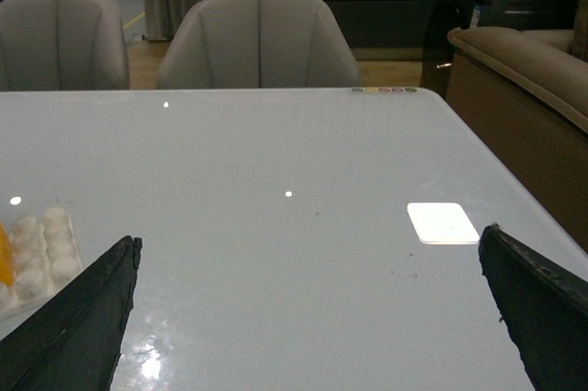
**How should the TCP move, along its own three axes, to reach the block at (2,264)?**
255 mm left, 224 mm down, 207 mm forward

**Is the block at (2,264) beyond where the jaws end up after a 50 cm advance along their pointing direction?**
No

